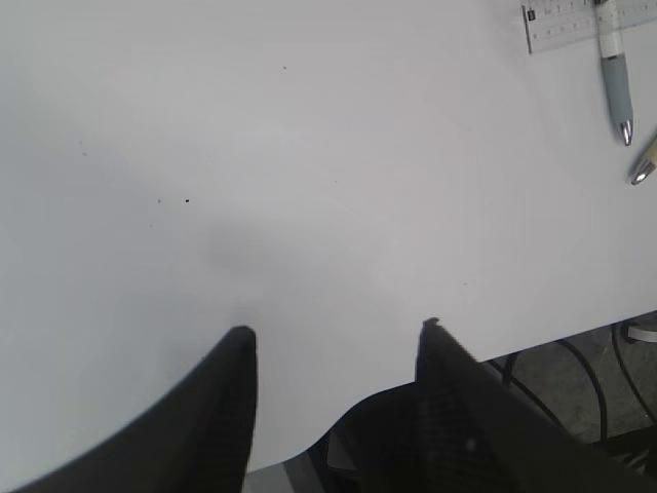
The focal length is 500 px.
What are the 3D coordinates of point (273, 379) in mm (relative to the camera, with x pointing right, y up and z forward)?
(-31, -83, 281)

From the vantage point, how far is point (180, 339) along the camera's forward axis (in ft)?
0.858

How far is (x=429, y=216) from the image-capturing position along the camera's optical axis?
0.955 feet

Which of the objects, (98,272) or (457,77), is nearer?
(98,272)

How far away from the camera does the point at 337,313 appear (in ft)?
0.936

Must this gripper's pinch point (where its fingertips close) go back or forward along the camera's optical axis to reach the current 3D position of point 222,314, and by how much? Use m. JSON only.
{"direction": "forward", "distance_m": 0.145}

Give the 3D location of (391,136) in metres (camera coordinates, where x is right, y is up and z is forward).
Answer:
(0.034, 0.051, 0.276)

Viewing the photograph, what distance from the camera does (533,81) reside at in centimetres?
29.5

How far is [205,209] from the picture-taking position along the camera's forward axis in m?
0.254

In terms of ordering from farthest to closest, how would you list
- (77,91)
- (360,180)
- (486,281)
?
(486,281) → (360,180) → (77,91)

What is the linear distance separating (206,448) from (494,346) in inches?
10.85

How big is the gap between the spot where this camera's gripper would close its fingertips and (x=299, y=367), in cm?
17.1

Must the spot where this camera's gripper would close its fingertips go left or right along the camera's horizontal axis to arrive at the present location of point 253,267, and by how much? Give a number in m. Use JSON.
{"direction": "left", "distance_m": 0.042}

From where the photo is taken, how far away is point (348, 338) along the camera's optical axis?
29.0 cm

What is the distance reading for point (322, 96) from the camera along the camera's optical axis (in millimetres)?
261

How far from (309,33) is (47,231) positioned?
0.513 feet

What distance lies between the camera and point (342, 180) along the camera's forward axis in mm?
272

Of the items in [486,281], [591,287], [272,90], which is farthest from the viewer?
[591,287]

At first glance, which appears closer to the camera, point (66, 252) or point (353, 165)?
point (66, 252)

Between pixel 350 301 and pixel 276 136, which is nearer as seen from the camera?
pixel 276 136

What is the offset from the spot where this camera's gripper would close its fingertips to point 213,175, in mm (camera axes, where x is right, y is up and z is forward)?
(-60, 59, 131)

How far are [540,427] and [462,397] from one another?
0.013 m

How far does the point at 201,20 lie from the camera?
23.8 cm

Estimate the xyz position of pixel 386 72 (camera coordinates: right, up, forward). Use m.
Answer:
(0.031, 0.083, 0.269)

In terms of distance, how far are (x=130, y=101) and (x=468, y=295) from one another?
0.216 metres

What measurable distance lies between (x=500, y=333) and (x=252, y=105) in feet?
0.676

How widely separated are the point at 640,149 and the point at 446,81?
14.5 cm
